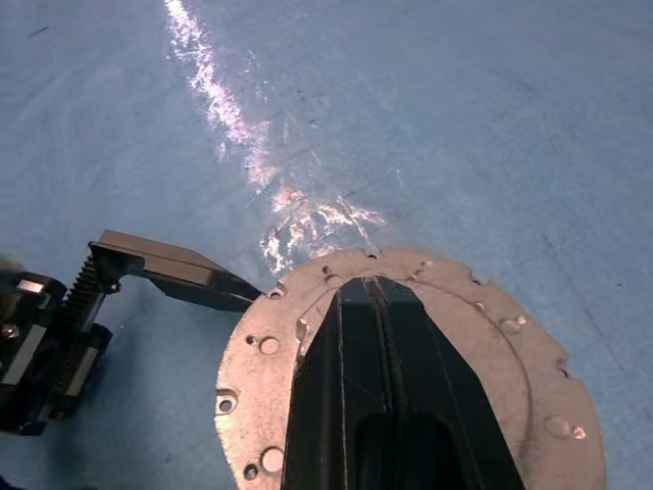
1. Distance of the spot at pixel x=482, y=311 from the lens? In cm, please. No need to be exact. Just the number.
11
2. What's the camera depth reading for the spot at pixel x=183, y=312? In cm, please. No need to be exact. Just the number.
19
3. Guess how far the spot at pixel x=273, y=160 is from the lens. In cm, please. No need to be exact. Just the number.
22
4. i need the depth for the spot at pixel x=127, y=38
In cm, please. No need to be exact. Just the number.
30
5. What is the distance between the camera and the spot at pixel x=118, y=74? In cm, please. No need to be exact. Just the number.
28
